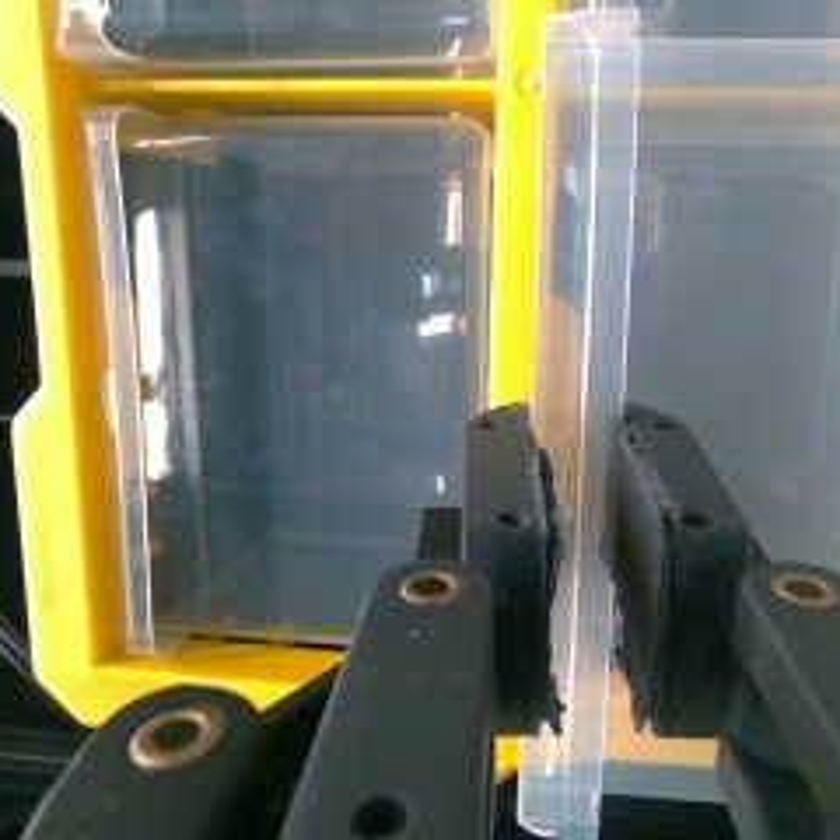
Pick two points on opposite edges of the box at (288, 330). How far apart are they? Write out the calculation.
True size ≈ 11.4 cm
Edges: (288, 120), (288, 642)
Apparent size = 642 − 120 = 522 px
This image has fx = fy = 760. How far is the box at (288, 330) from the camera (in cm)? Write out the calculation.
Depth = focal length × true size / apparent size = 760 × 11.4 / 522 = 16.6 cm
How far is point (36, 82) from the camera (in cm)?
14.3
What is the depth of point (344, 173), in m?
0.157
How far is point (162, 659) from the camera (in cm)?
16.6
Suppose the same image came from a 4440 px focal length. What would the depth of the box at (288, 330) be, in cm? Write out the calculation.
Depth = focal length × true size / apparent size = 4440 × 11.4 / 522 = 97.0 cm
